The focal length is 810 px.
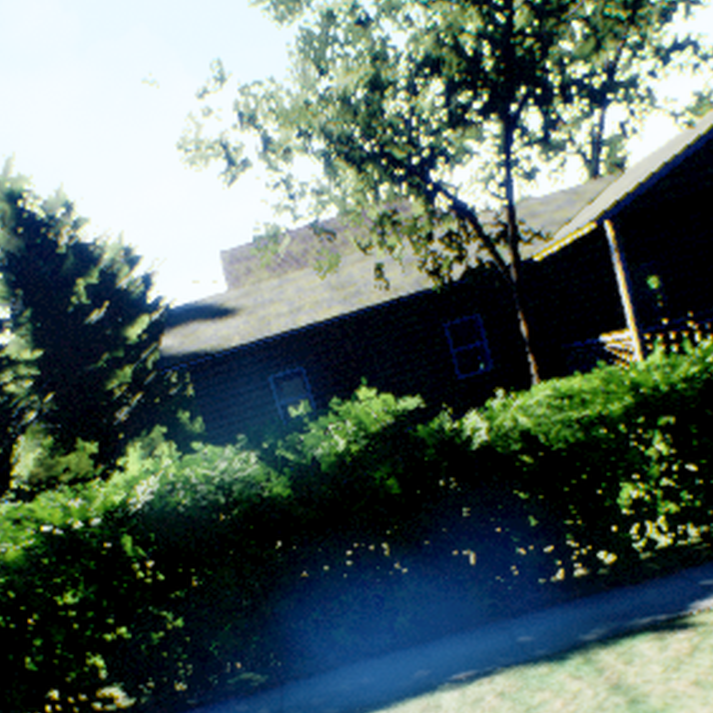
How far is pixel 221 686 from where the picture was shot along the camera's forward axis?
8.26 meters

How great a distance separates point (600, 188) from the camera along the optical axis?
89.5 feet

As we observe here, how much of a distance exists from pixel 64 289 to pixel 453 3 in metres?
15.5

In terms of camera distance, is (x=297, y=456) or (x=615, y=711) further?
(x=297, y=456)

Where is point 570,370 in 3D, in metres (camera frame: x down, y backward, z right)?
(0.56, -23.01, 5.83)

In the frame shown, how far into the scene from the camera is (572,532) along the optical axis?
811 centimetres

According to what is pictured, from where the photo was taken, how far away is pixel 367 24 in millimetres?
11623

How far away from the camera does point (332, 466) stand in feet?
25.6

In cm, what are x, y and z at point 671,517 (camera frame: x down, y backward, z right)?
(162, -800, 309)

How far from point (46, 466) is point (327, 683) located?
9.84 meters

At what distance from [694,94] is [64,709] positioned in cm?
6505

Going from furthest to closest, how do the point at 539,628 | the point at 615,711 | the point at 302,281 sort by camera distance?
the point at 302,281 → the point at 539,628 → the point at 615,711

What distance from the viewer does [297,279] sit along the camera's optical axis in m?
26.6

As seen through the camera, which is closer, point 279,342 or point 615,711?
point 615,711

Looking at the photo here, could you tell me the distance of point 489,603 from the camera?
7.79 meters

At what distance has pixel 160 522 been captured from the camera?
7797 mm

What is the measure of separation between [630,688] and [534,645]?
4.49ft

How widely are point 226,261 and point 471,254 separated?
25803 millimetres

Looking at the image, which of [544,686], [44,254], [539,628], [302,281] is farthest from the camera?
[302,281]

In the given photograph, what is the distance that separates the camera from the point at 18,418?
15.0 metres

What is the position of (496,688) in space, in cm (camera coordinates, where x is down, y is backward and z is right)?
(267, -616, 113)

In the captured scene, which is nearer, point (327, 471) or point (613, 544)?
point (327, 471)

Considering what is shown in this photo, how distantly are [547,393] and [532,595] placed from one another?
220 centimetres
